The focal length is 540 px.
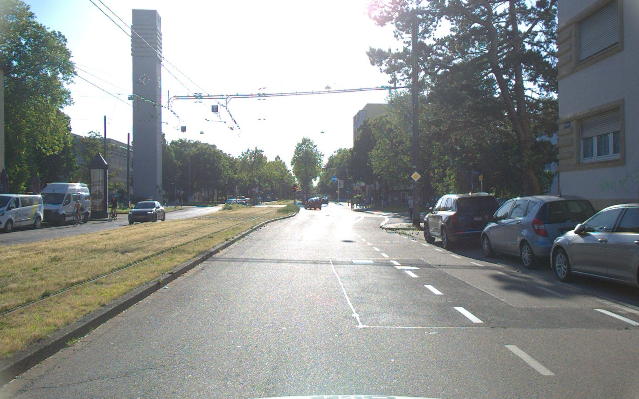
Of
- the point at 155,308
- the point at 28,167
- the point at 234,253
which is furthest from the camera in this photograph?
the point at 28,167

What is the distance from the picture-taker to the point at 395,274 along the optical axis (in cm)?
1104

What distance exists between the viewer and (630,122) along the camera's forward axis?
49.5 ft

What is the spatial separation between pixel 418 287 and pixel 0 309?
6.19 meters

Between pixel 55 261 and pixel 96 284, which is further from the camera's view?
pixel 55 261

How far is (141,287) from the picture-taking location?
838 cm

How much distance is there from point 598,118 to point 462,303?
39.1 feet

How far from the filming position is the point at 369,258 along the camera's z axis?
1405 centimetres

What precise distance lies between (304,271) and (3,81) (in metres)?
46.4

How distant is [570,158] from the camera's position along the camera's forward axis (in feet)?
60.9

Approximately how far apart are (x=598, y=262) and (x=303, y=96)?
73.1 ft

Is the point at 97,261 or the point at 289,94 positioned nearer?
the point at 97,261

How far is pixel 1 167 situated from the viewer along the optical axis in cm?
4645

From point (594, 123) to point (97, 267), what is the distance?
15.2m

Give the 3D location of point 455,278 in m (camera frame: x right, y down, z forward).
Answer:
(2.55, 1.53, 10.50)

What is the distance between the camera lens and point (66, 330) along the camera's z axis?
5.72 m

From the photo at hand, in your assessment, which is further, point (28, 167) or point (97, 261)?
point (28, 167)

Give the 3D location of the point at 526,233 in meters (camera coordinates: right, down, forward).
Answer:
(4.64, 0.81, 12.36)

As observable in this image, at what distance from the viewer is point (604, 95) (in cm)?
1637

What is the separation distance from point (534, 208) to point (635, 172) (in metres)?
4.76

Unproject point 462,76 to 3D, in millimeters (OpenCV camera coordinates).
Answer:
(7485, -6220, 29230)

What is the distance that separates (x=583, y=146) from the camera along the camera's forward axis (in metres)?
18.0

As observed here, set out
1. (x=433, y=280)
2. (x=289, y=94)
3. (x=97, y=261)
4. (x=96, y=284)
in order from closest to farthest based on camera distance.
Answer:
(x=96, y=284), (x=433, y=280), (x=97, y=261), (x=289, y=94)
